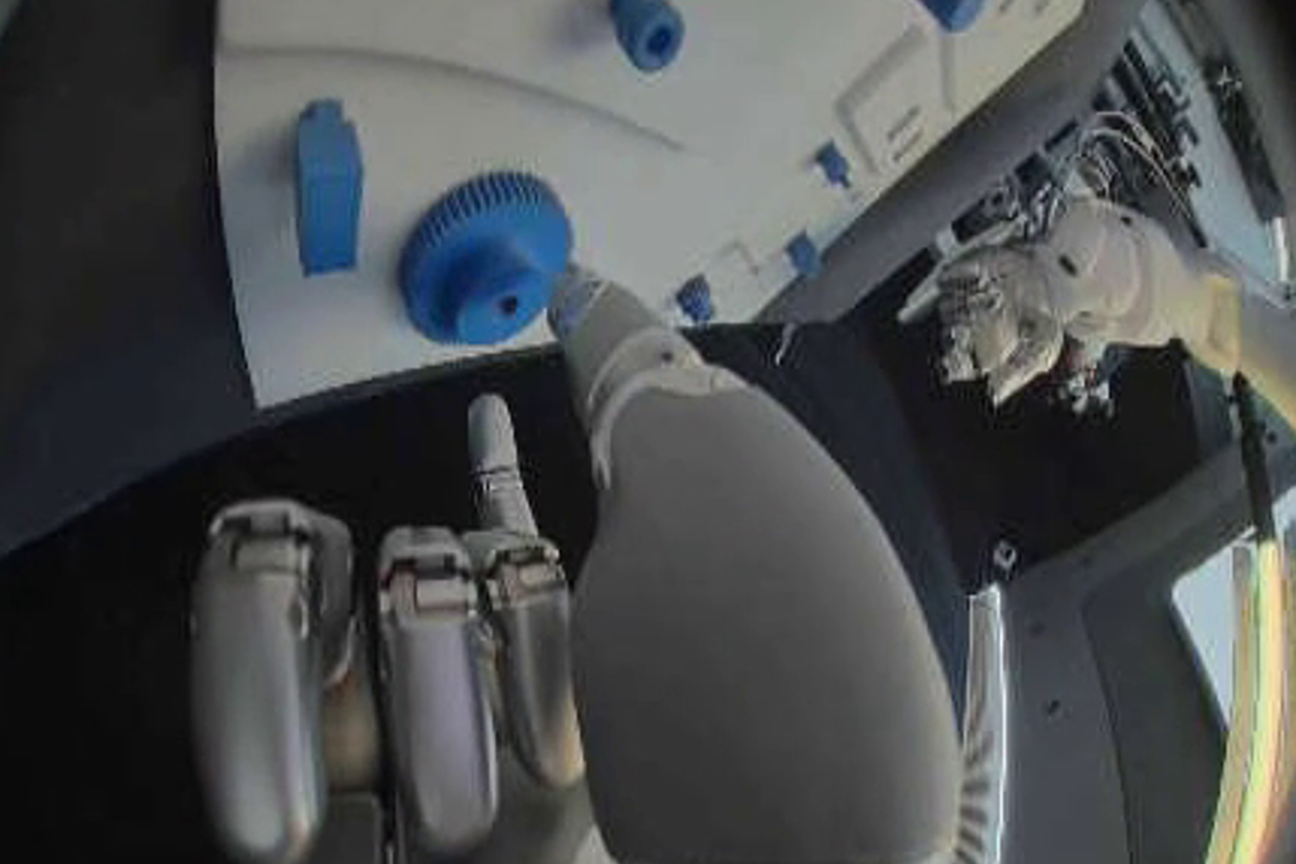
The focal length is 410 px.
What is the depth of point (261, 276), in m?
0.082
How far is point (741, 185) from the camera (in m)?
0.171
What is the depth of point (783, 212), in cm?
21.6
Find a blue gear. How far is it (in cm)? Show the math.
Position in the image: (484, 258)
Endpoints: (416, 329), (551, 194)
Size in the image = √((551 - 416)² + (329 - 194)²) = 191 px
Real size ≈ 5.9 cm
Depth = focal length × real size / size in the image = 410 × 5.9 / 191 = 12.7 cm
